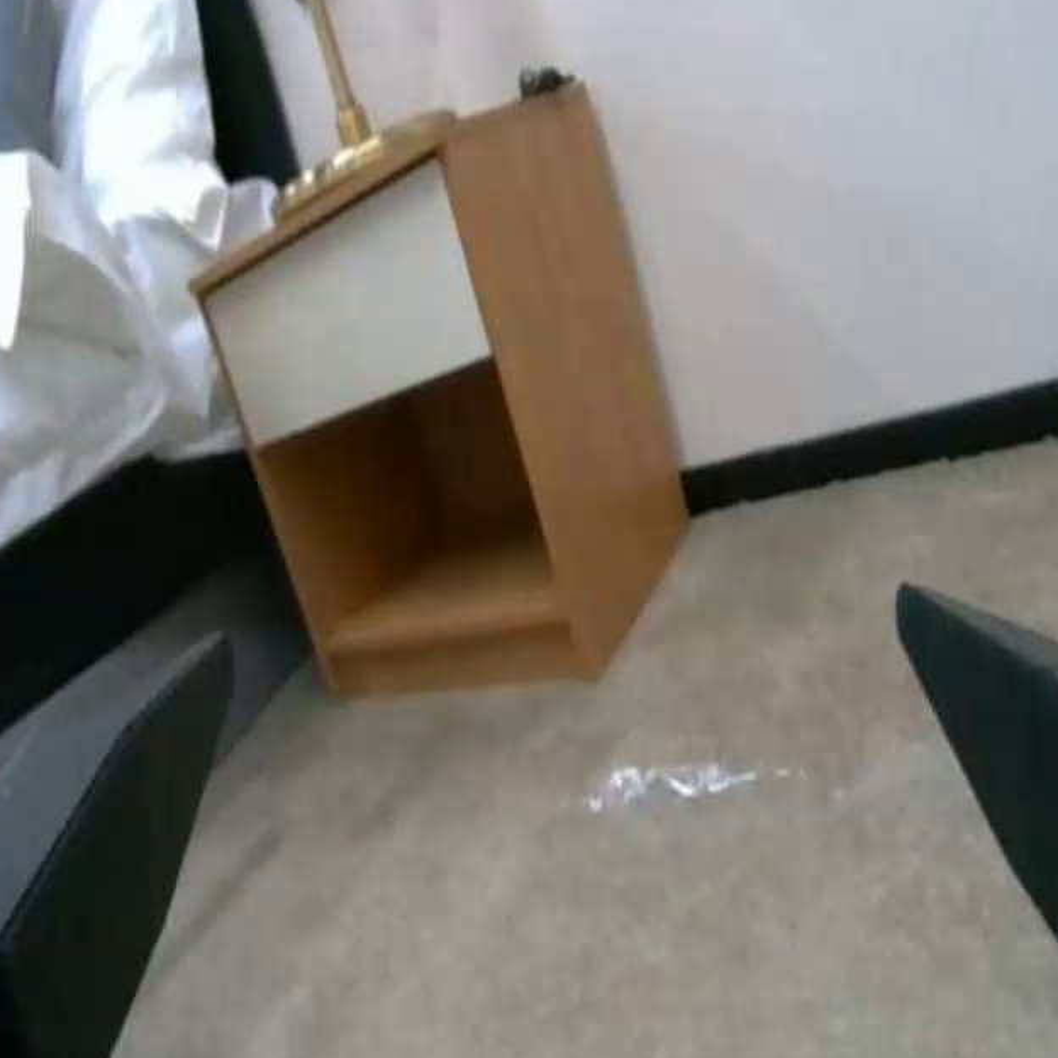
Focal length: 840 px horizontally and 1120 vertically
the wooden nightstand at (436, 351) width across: 48.7 cm
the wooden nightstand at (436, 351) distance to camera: 82.1 cm
